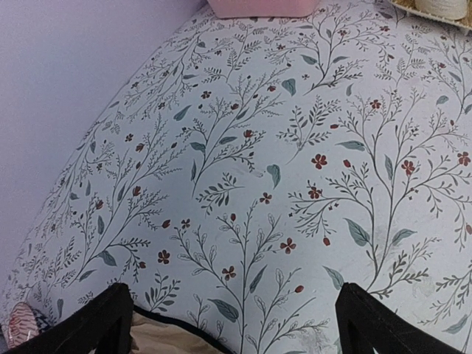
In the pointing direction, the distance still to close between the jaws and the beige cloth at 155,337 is 5.2cm.
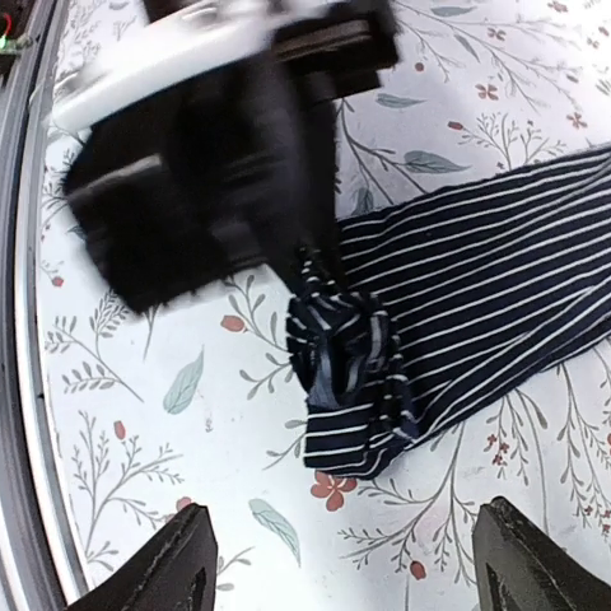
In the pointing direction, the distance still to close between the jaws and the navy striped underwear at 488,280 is 10.1cm.
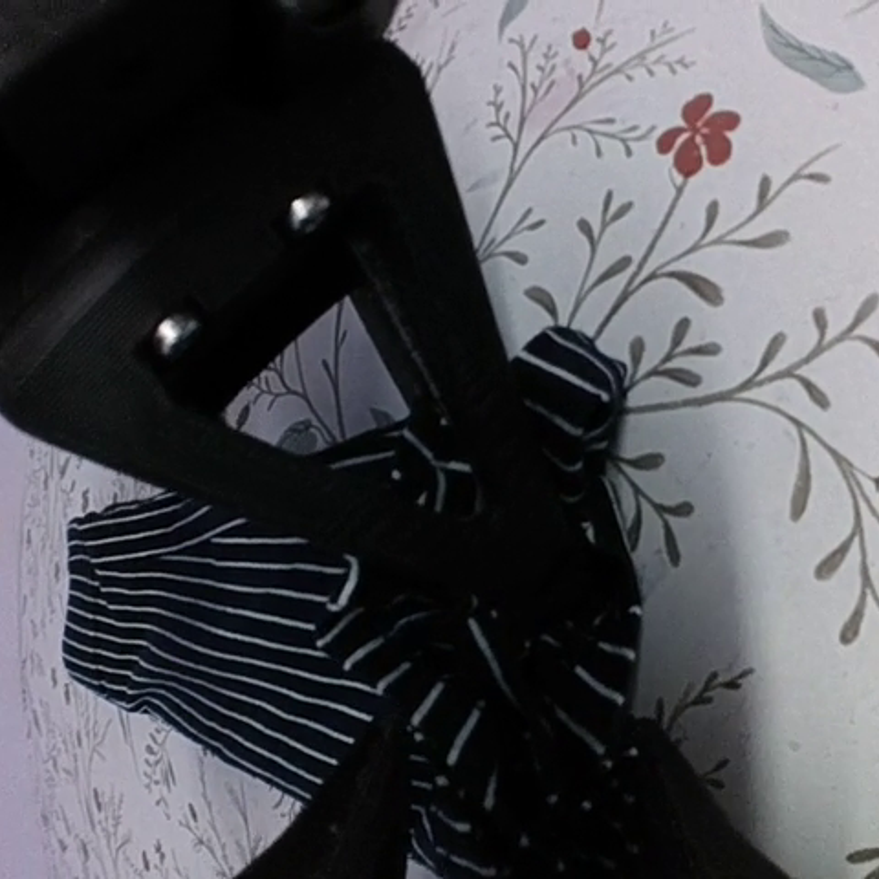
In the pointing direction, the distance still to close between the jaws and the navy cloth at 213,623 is 6.5cm.
